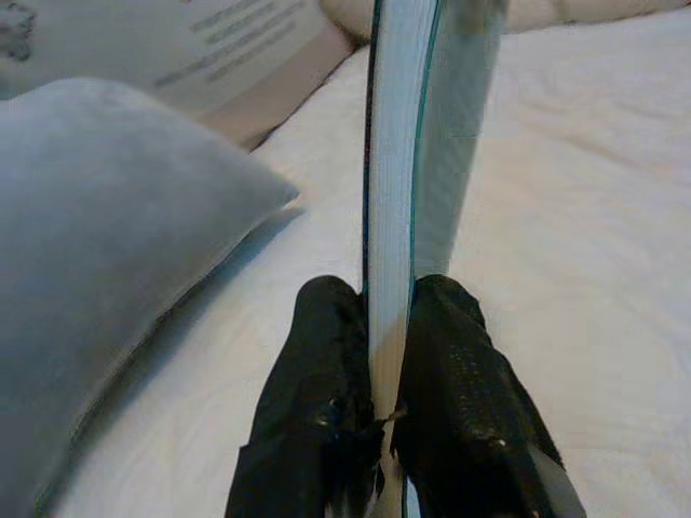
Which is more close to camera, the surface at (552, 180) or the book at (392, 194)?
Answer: the book at (392, 194)
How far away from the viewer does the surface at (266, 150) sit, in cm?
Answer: 64.0 cm
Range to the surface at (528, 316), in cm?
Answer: 32.6 cm
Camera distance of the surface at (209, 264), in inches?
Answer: 14.0 in
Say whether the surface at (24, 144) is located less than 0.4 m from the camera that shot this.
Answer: yes
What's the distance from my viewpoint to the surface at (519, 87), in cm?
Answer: 66.5 cm
